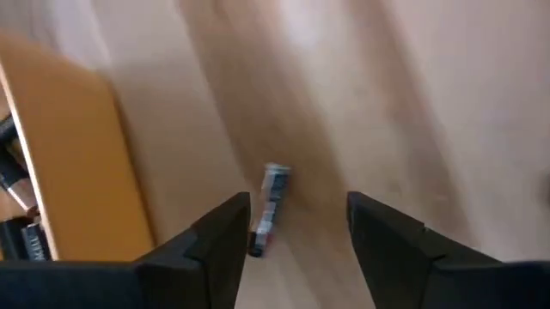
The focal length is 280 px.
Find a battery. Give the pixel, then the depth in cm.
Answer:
[267, 206], 13.1 cm

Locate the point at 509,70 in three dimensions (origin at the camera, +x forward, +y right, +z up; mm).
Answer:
(114, 96, 36)

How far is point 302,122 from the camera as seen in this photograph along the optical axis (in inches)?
5.09

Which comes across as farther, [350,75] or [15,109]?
[350,75]

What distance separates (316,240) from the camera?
131mm

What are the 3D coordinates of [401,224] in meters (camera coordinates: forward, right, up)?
(0.076, 0.034, -0.019)

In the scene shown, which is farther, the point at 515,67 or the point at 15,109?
the point at 515,67

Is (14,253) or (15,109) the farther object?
(14,253)

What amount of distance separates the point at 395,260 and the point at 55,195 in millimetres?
104

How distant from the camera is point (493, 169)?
117 millimetres

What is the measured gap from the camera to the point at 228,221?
0.077 m

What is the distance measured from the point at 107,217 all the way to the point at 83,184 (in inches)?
0.68

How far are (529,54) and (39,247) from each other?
243 mm

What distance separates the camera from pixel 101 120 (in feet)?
0.415

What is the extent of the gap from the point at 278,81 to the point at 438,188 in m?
0.086

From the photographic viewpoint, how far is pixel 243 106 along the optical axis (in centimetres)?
13.4

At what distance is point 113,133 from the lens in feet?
0.438

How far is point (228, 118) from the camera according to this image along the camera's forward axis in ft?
0.444
